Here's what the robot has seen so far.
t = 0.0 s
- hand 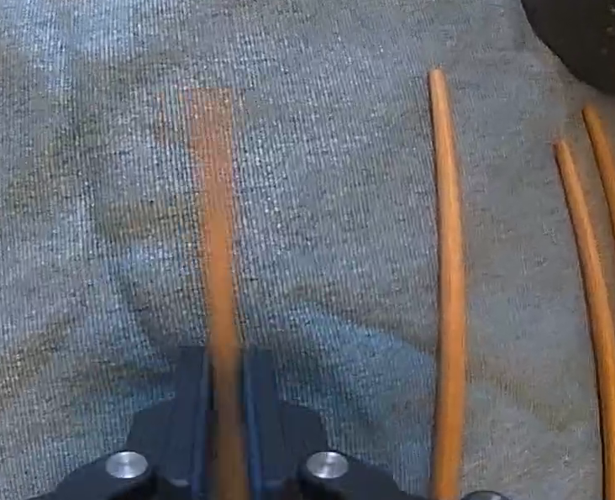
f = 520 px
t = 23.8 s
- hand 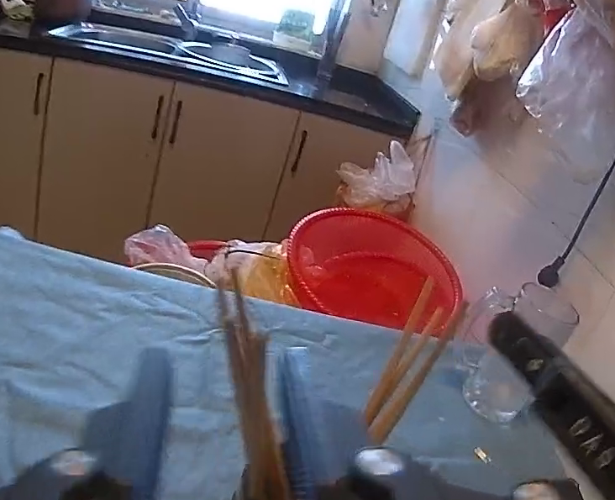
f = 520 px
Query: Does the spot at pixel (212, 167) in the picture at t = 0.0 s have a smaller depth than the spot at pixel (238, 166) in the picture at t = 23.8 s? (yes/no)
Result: yes
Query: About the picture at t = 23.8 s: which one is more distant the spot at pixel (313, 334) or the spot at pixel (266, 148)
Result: spot at pixel (266, 148)
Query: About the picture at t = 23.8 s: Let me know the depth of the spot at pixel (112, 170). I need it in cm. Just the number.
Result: 146.6
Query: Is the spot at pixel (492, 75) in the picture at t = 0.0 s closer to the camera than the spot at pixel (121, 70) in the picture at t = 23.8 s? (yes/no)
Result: yes
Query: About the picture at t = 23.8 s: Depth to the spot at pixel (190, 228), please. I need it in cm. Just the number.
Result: 158.9
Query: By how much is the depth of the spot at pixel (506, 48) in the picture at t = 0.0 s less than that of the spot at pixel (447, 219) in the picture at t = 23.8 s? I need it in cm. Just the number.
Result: 103.6
